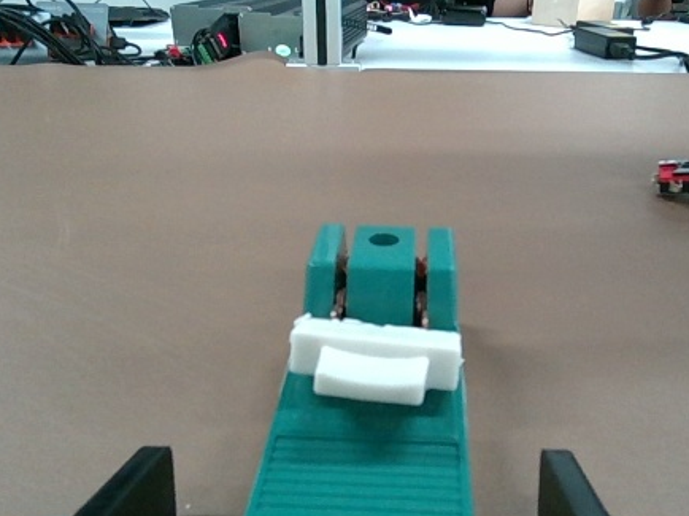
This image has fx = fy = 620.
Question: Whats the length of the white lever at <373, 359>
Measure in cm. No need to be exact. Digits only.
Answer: 4

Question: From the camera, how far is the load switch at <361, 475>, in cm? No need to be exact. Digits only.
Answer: 12

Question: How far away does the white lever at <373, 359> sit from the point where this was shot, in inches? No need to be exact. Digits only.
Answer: 5

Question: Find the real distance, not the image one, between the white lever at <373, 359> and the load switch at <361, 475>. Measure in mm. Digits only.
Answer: 24

